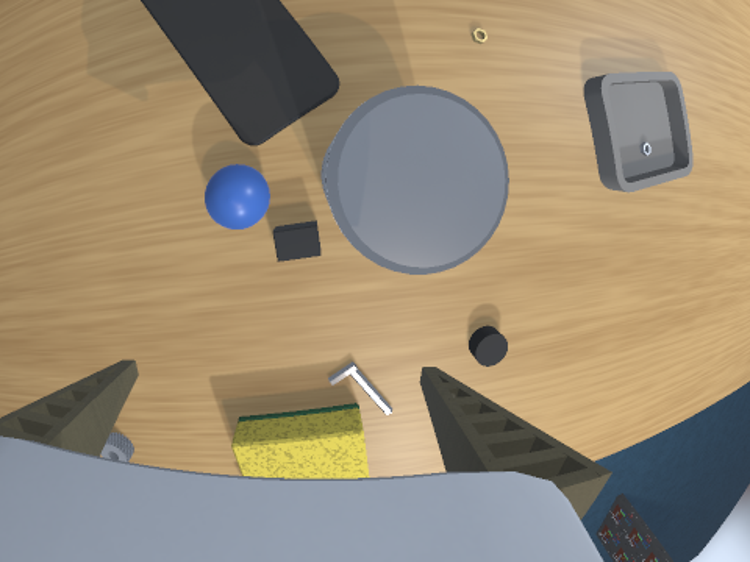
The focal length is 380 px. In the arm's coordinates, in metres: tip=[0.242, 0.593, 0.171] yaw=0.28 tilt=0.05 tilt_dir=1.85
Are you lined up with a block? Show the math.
Block: at (297, 241)
Where the gripper would land: (297, 255)
Offset right in the picture ≈ 0.001 m
Offset up in the picture ≈ 0.009 m
Picture right, in the arm's axes = (cos(yaw), sin(yaw)) = (cos(0.28), sin(0.28)) = (0.961, 0.276)
Picture up, in the arm's axes = (-sin(yaw), cos(yaw)) = (-0.276, 0.961)
Move = offset right × picture right + offset up × picture up = 0.001 × (0.961, 0.276) + 0.009 × (-0.276, 0.961) = (-0.002, 0.009) m
New position = tip + move = (0.242, 0.593) + (-0.002, 0.009) = (0.240, 0.602) m
Length of the move = √((-0.002)² + 0.009²) = 0.009 m
Lined up (within 0.02 m)? 0.009 < 0.02, so yes
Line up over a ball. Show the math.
Ball: at (236, 197)
Where the gripper would land: (297, 255)
Offset right in the picture ≈ -0.033 m
Offset up in the picture ≈ 0.037 m
Picture right, in the arm's axes = (cos(yaw), sin(yaw)) = (cos(0.28), sin(0.28)) = (0.961, 0.276)
Picture up, in the arm's axes = (-sin(yaw), cos(yaw)) = (-0.276, 0.961)
Move = offset right × picture right + offset up × picture up = -0.033 × (0.961, 0.276) + 0.037 × (-0.276, 0.961) = (-0.042, 0.026) m
New position = tip + move = (0.242, 0.593) + (-0.042, 0.026) = (0.200, 0.619) m
Length of the move = √((-0.042)² + 0.026²) = 0.049 m
Lined up before moving (within 0.02 m)? 0.049 ≥ 0.02, so no
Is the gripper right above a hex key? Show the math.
Hex key: at (363, 384)
Where the gripper would land: (297, 255)
Offset right in the picture ≈ 0.048 m
Offset up in the picture ≈ -0.102 m
Picture right, in the arm's axes = (cos(yaw), sin(yaw)) = (cos(0.28), sin(0.28)) = (0.961, 0.276)
Picture up, in the arm's axes = (-sin(yaw), cos(yaw)) = (-0.276, 0.961)
Move = offset right × picture right + offset up × picture up = 0.048 × (0.961, 0.276) + (-0.102) × (-0.276, 0.961) = (0.074, -0.085) m
New position = tip + move = (0.242, 0.593) + (0.074, -0.085) = (0.316, 0.508) m
Length of the move = √(0.074² + (-0.085)²) = 0.113 m
Lined up (within 0.02 m)? 0.113 ≥ 0.02, so no
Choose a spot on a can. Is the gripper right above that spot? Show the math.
Can: at (416, 180)
Where the gripper would land: (297, 255)
Offset right in the picture ≈ 0.047 m
Offset up in the picture ≈ 0.049 m
Picture right, in the arm's axes = (cos(yaw), sin(yaw)) = (cos(0.28), sin(0.28)) = (0.961, 0.276)
Picture up, in the arm's axes = (-sin(yaw), cos(yaw)) = (-0.276, 0.961)
Move = offset right × picture right + offset up × picture up = 0.047 × (0.961, 0.276) + 0.049 × (-0.276, 0.961) = (0.032, 0.060) m
New position = tip + move = (0.242, 0.593) + (0.032, 0.060) = (0.274, 0.653) m
Length of the move = √(0.032² + 0.060²) = 0.068 m
Lined up (within 0.02 m)? 0.068 ≥ 0.02, so no
